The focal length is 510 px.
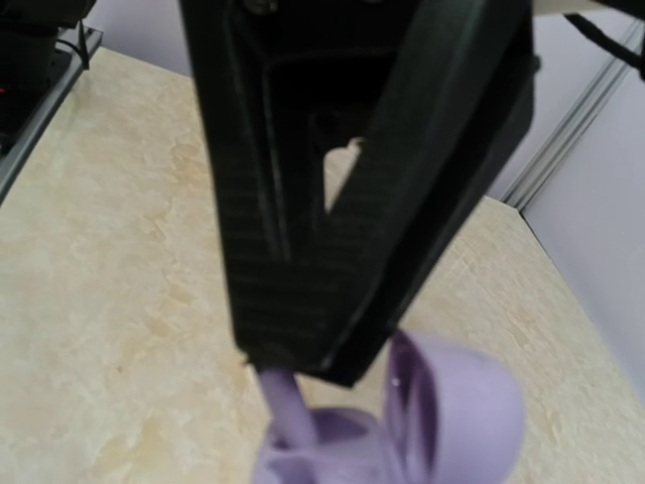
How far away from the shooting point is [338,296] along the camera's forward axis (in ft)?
0.242

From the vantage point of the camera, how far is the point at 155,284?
35.4 centimetres

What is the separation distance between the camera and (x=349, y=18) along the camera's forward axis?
0.087m

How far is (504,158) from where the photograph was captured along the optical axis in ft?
0.357

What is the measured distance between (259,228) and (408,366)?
34 millimetres

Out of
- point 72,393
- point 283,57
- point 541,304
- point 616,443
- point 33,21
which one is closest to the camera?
point 283,57

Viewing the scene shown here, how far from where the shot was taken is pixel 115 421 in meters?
0.263

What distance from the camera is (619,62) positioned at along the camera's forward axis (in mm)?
747

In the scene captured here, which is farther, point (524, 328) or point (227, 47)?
point (524, 328)

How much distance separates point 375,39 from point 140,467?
24.7cm

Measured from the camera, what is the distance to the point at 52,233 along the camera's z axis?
0.341 meters

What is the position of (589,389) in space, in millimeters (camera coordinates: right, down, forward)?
(304, 165, 524)

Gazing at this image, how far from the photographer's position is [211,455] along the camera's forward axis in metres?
0.276

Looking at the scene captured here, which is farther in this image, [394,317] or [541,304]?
[541,304]

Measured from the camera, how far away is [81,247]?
344 mm

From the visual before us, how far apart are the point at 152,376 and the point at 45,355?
6.4 cm

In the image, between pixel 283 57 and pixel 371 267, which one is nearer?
pixel 371 267

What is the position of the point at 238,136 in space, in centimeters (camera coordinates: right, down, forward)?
(-1.3, -1.8, 8.5)

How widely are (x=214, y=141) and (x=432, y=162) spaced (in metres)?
0.037

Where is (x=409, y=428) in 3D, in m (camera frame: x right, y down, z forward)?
(0.015, 0.030, 0.081)

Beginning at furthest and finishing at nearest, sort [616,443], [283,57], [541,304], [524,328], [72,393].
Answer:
[541,304], [524,328], [616,443], [72,393], [283,57]

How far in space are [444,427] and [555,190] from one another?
0.878 m

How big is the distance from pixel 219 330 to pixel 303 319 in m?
0.288
